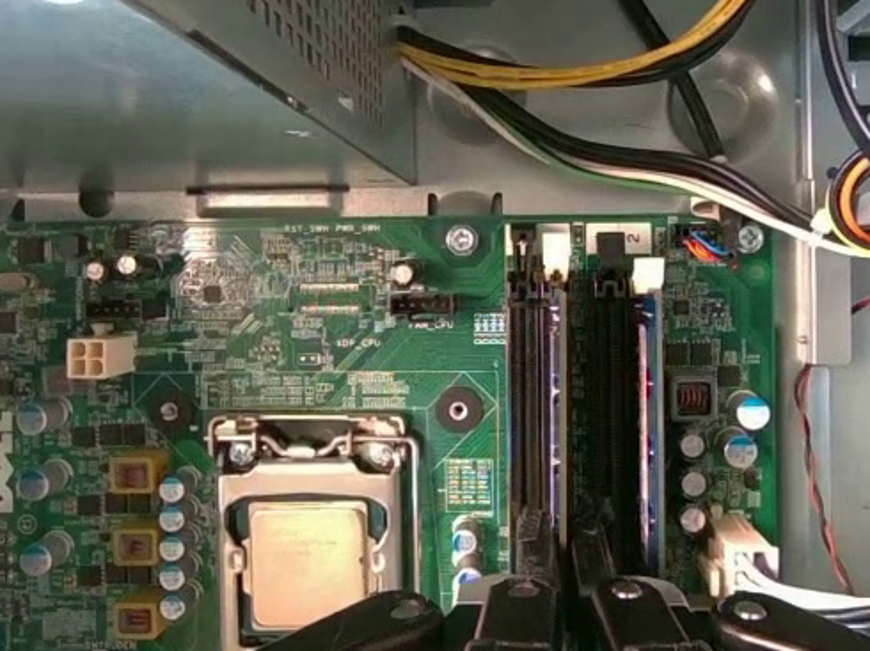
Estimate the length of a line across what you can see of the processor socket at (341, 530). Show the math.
Real span ≈ 5.0 cm
Edges: (218, 539), (418, 526)
Span in the image = √((418 − 218)² + (539 − 526)²) = 200 px
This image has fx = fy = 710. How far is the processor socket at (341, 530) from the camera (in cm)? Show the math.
Distance = focal length × real span ÷ span in the image = 710 × 5.0 ÷ 200 = 17.8 cm
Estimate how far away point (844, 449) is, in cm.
18.9
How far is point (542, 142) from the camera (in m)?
0.173
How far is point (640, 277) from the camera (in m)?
0.155
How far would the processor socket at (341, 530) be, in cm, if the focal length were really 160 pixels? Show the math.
Distance = focal length × real span ÷ span in the image = 160 × 5.0 ÷ 200 = 4.0 cm
